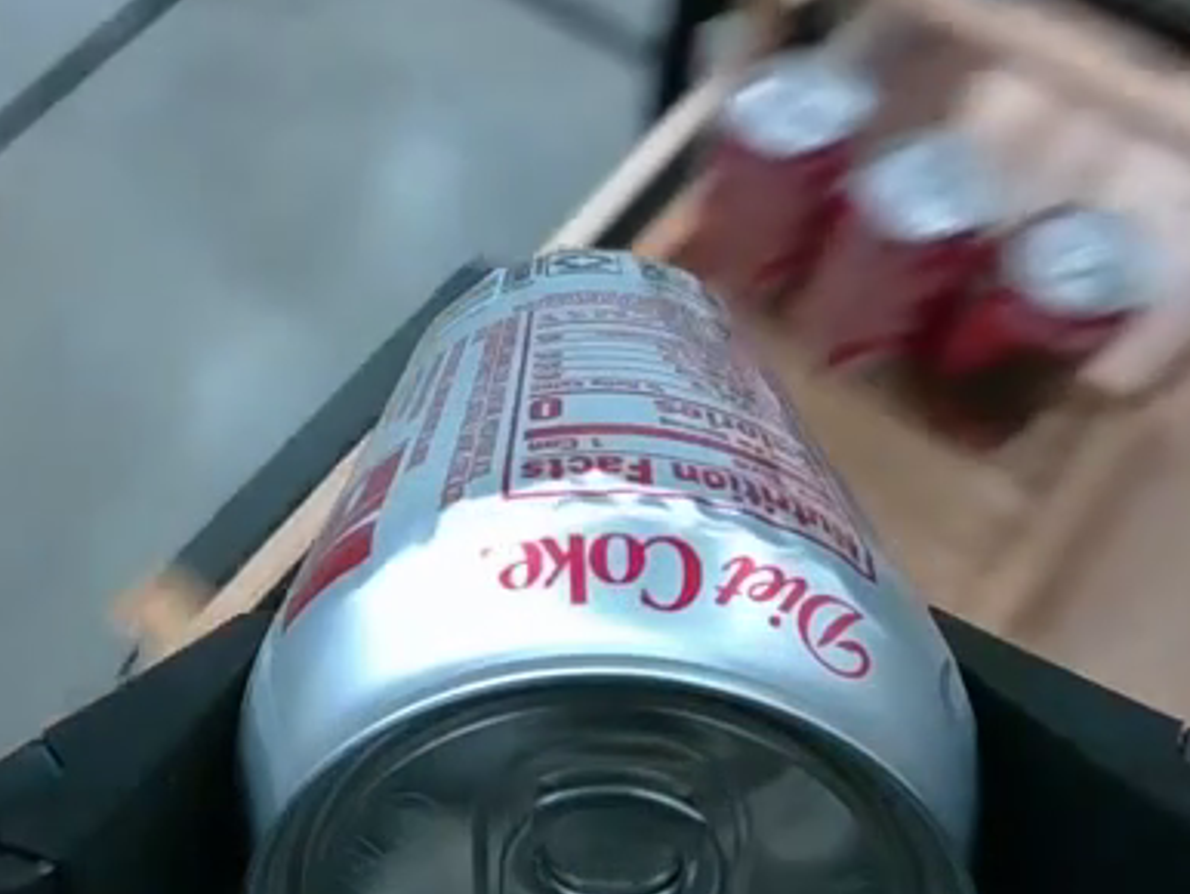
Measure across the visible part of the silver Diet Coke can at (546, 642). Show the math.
True size ~ 5.6 cm
Edges: (260, 642), (944, 642)
Size in pixels = 944 - 260 = 684 px
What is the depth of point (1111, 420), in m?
0.488
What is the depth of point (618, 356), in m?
0.107
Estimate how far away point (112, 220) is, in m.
1.625
